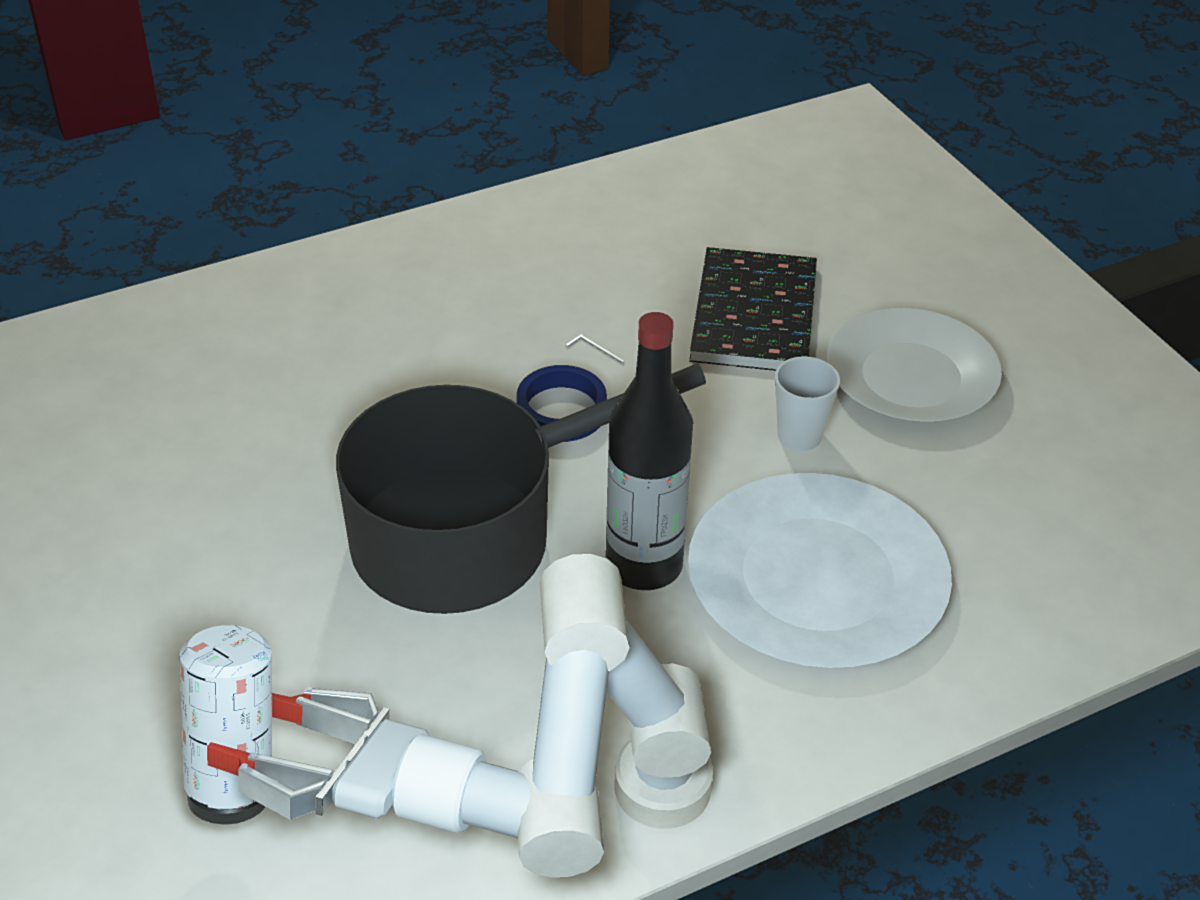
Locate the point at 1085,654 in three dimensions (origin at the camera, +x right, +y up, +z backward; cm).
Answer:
(45.2, -19.1, -158.5)

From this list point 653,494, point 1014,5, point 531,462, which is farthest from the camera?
point 1014,5

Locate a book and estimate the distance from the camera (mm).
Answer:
(753, 309), 1919 mm

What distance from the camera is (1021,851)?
7.071 feet

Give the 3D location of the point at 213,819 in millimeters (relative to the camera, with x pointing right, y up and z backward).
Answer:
(-310, -296, -1364)

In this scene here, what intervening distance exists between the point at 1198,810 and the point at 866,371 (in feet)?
2.656

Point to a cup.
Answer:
(804, 401)

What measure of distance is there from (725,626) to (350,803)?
0.437 metres

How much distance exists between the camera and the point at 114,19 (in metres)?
3.157

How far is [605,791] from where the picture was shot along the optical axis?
1467 millimetres

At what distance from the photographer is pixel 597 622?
1254mm

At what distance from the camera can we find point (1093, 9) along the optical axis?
3.696 meters

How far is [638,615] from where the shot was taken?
5.285 feet

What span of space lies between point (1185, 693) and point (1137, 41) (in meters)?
1.771

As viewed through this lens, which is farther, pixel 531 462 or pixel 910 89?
pixel 910 89

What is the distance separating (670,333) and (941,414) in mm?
464

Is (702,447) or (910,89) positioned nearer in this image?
(702,447)

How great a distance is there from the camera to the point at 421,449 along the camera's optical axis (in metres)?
1.718

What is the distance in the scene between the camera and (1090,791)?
2223mm
